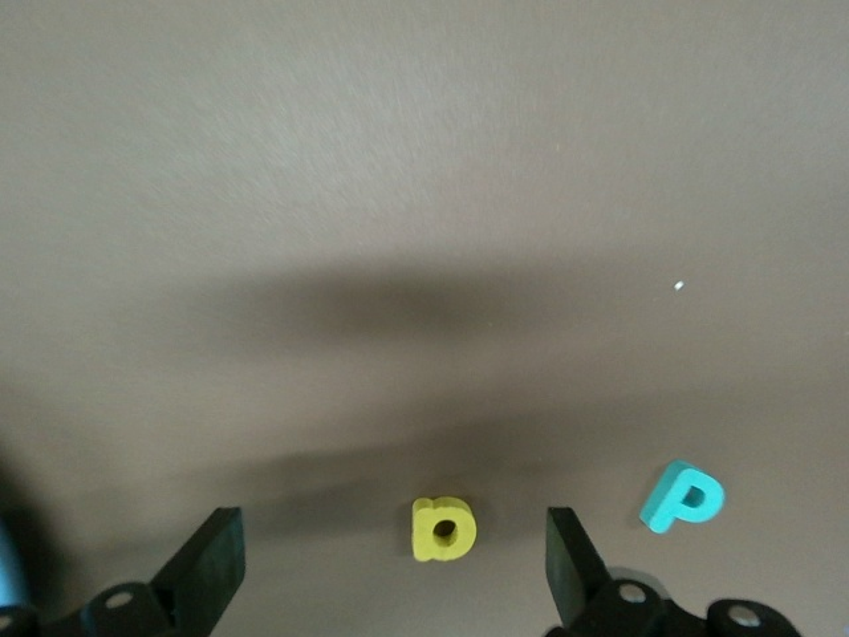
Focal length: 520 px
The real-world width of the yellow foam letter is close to 2.5 cm.
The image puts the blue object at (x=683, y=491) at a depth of 20.8 cm.
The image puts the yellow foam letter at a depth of 20.8 cm.
